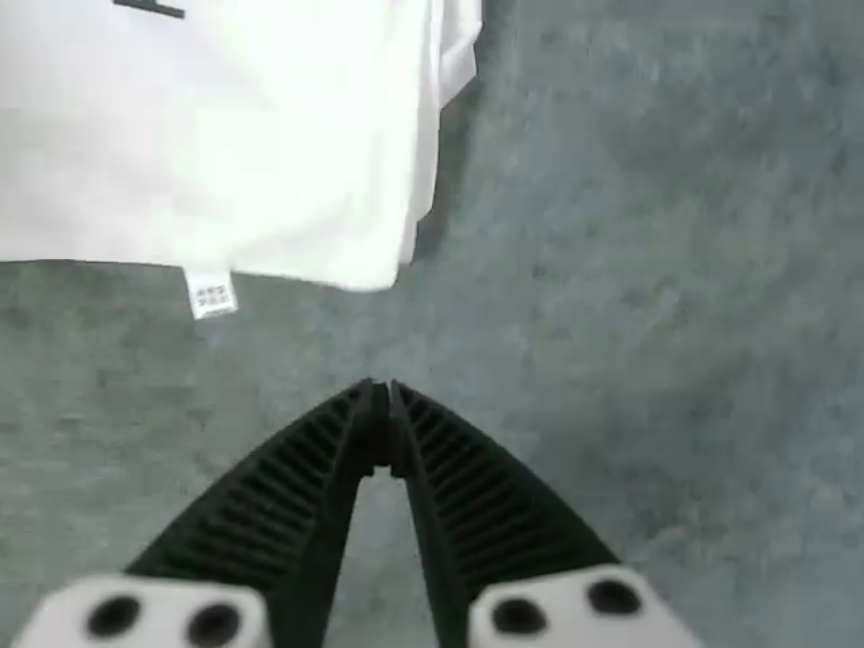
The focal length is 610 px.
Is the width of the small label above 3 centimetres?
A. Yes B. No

B

